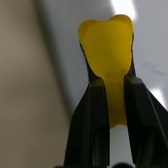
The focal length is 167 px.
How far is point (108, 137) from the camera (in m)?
0.068
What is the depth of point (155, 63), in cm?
14.3
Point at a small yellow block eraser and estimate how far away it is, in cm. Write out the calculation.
Location: (108, 56)
Endpoints: (103, 21), (122, 124)
Size in the image = √((122 − 103)² + (124 − 21)²) = 105 px
True size ≈ 6.2 cm
Distance from the camera = focal length × true size ÷ size in the image = 167 × 6.2 ÷ 105 = 9.9 cm
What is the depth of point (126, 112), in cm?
9.0
